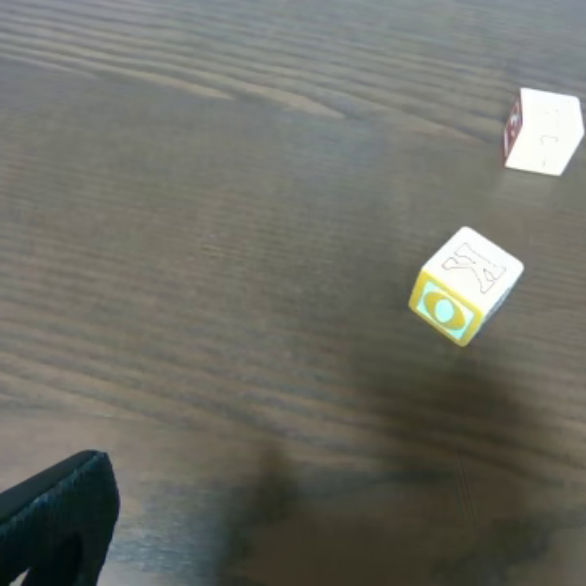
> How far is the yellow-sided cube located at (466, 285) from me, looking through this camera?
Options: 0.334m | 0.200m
0.200m
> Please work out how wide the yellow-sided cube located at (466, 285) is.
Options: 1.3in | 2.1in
1.3in
